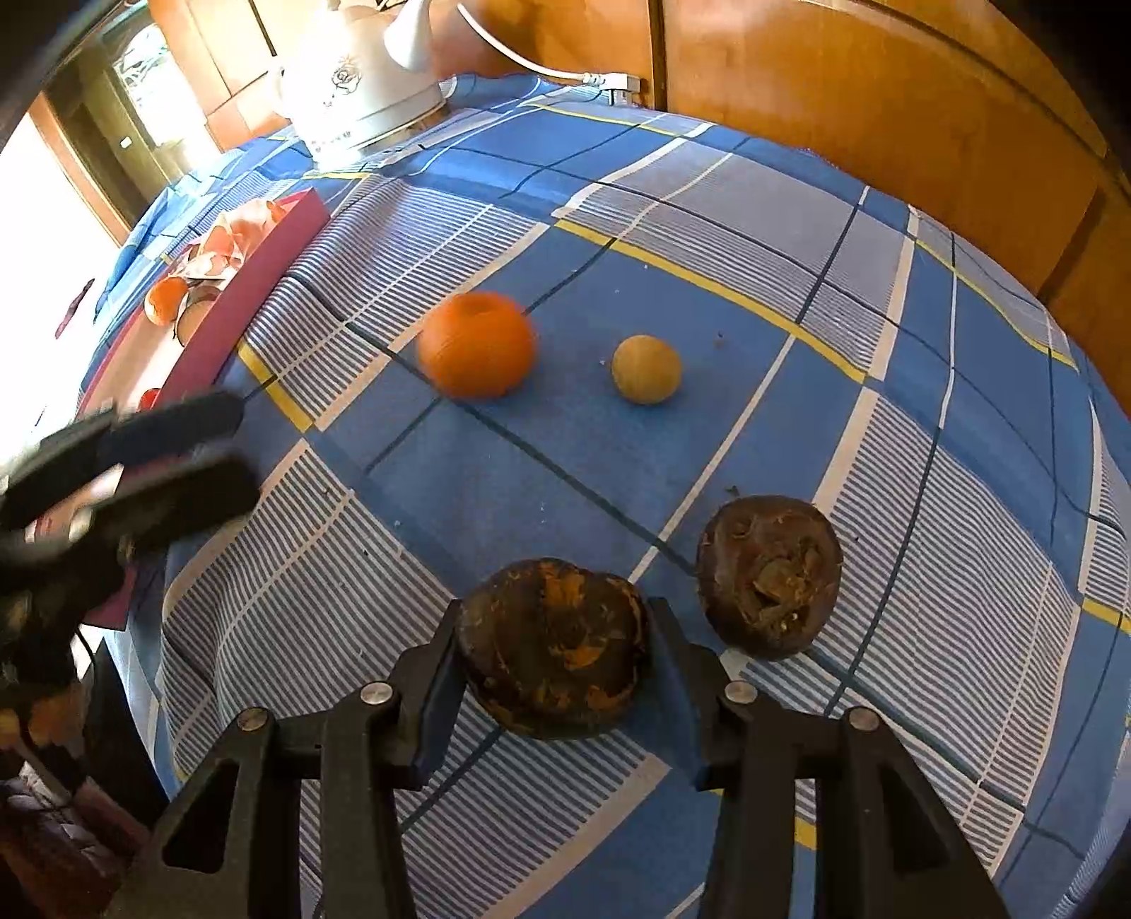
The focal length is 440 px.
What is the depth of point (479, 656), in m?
0.094
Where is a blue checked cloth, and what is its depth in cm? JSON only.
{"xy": [869, 371], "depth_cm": 14.2}
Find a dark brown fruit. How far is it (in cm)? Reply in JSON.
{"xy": [551, 636], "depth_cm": 9.6}
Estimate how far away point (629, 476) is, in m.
0.139
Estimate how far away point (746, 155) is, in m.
0.214
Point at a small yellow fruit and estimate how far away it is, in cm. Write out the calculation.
Position in the image: (645, 365)
Endpoints: (611, 370), (681, 370)
Apparent span = 681 - 611 = 70 px
Physical span ~ 2.3 cm
Distance = focal length * physical span / apparent span = 440 * 2.3 / 70 = 14.5 cm
